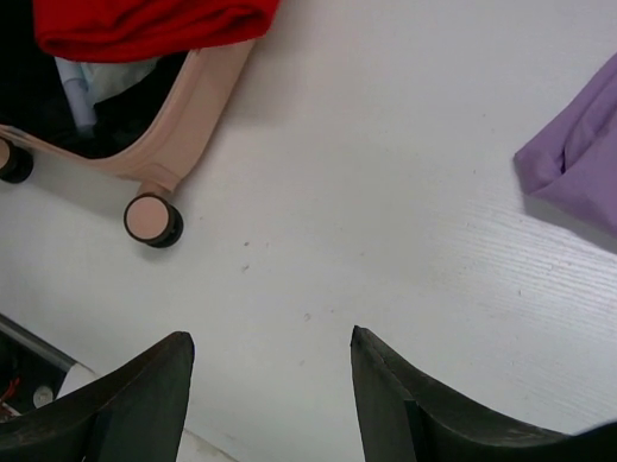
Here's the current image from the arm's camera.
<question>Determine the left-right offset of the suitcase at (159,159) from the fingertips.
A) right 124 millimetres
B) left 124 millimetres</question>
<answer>B) left 124 millimetres</answer>
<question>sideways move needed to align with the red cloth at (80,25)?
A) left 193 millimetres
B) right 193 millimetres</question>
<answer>A) left 193 millimetres</answer>
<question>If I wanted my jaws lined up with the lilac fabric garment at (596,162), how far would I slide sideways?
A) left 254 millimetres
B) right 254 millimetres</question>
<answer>B) right 254 millimetres</answer>
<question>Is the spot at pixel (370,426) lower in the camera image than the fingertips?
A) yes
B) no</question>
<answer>A) yes</answer>
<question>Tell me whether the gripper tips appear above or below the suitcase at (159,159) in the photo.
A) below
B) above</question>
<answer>A) below</answer>
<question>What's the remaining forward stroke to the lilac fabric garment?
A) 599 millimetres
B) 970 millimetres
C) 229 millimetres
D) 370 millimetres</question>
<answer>C) 229 millimetres</answer>
